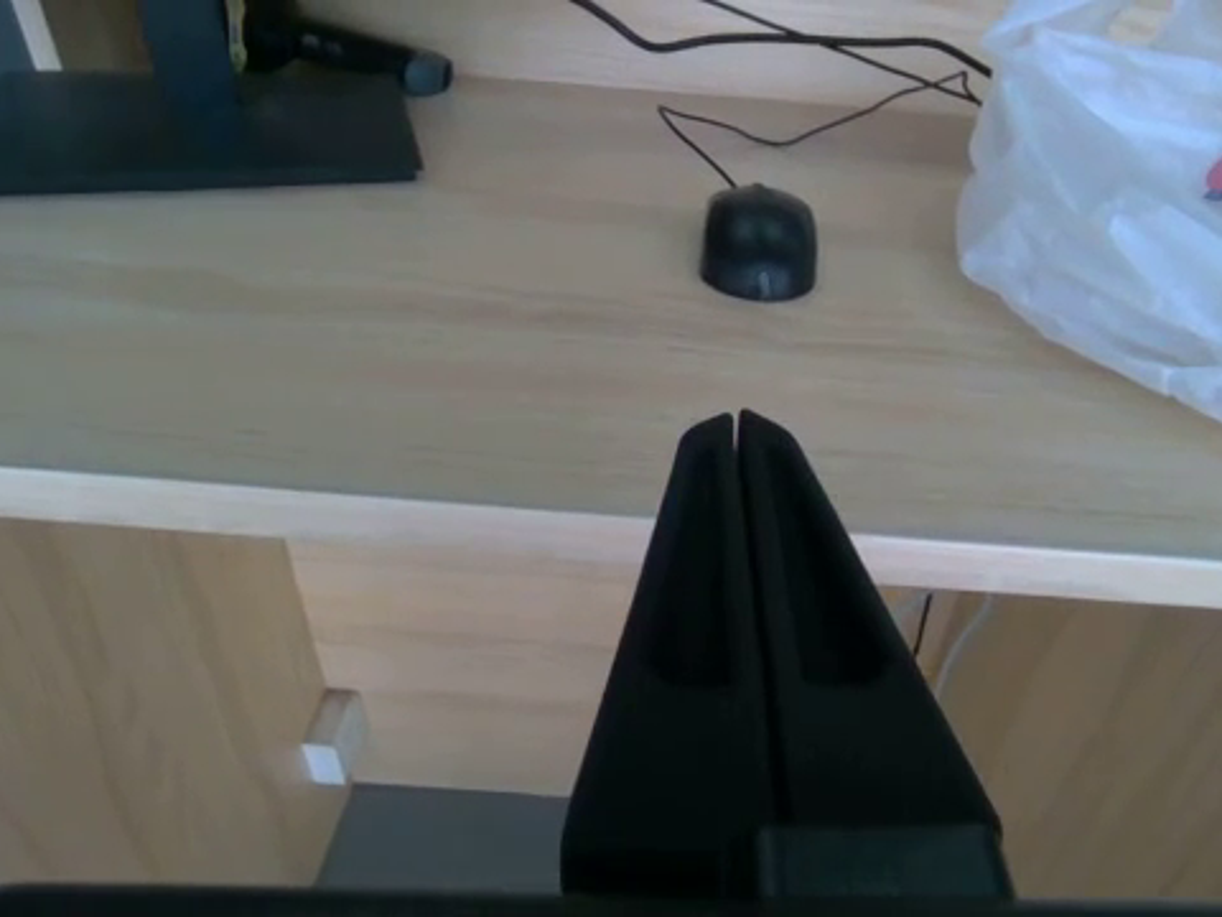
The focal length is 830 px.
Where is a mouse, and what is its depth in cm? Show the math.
Position in the image: (759, 263)
Edge pixels: (703, 237), (815, 248)
Apparent size = √((815 - 703)² + (248 - 237)²) = 113 px
True size ≈ 5.0 cm
Depth = focal length × true size / apparent size = 830 × 5.0 / 113 = 36.7 cm
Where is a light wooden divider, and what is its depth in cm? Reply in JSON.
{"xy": [92, 673], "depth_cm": 60.4}
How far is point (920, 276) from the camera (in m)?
0.39
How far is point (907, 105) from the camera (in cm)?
59.8
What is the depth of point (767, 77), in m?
0.62
